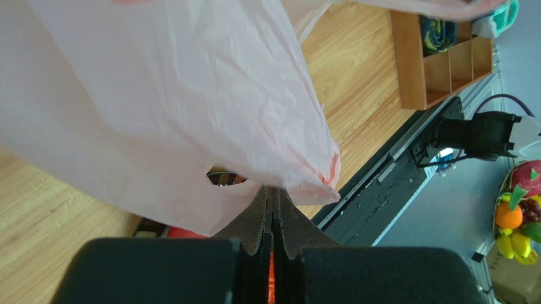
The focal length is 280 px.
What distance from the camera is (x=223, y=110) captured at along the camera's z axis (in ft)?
0.447

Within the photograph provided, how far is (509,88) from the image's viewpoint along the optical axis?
2.420 feet

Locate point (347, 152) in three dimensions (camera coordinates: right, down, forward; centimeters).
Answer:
(12.6, -0.4, 47.6)

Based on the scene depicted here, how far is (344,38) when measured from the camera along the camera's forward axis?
43.4 centimetres

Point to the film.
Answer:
(159, 95)

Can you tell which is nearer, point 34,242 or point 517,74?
point 34,242

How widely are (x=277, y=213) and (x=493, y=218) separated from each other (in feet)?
3.214

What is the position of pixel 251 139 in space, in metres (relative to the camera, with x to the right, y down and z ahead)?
(-0.011, -0.007, 0.133)

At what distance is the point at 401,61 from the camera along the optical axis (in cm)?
49.6

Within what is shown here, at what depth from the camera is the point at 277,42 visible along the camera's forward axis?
14.4 cm

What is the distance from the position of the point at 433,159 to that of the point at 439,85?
16.5cm

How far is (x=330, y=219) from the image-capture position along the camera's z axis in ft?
1.583

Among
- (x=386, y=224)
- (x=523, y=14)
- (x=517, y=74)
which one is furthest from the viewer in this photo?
(x=517, y=74)

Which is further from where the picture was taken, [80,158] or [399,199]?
[399,199]

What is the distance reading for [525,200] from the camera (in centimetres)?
78.7

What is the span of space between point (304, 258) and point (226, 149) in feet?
0.352

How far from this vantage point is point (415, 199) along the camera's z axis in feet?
1.972

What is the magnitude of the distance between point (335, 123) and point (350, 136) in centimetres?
4.3
